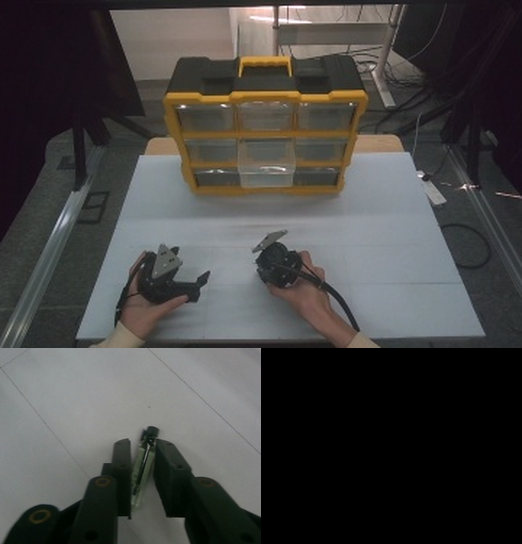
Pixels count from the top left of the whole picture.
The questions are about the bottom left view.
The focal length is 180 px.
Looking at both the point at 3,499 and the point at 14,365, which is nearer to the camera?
the point at 3,499

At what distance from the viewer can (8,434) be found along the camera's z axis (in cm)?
11.6

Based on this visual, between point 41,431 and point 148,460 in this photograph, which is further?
point 41,431

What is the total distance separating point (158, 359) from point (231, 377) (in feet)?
0.178

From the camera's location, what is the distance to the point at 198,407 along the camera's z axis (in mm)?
123

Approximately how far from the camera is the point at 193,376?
0.422ft

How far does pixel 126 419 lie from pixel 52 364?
0.227 feet

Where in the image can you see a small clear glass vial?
(142, 470)

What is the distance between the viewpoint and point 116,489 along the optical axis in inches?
2.57

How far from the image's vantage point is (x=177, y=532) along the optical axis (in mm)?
105

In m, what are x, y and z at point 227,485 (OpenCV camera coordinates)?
(0.061, 0.025, 0.112)

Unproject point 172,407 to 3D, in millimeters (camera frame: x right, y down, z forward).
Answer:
(29, -26, 123)

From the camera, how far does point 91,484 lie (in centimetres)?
6.7

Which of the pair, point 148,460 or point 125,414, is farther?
point 125,414

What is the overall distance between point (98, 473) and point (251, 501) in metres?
0.096

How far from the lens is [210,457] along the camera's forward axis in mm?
116

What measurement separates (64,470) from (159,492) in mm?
62

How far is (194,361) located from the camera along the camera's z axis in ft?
0.432
